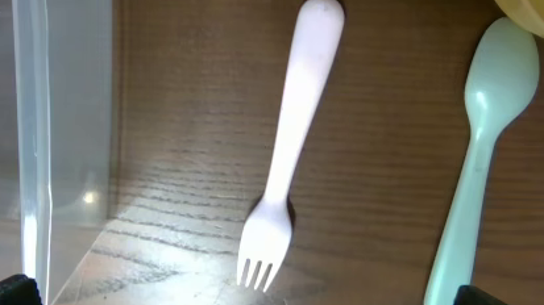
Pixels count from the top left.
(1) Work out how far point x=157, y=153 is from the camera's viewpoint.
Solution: 22.2 cm.
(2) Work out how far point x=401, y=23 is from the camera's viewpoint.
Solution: 20.9 cm.
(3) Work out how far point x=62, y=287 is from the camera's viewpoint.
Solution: 24.0 cm.
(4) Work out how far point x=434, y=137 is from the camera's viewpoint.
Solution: 22.2 cm.
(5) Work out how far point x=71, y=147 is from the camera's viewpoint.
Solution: 22.1 cm.
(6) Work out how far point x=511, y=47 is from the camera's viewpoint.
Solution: 20.7 cm.
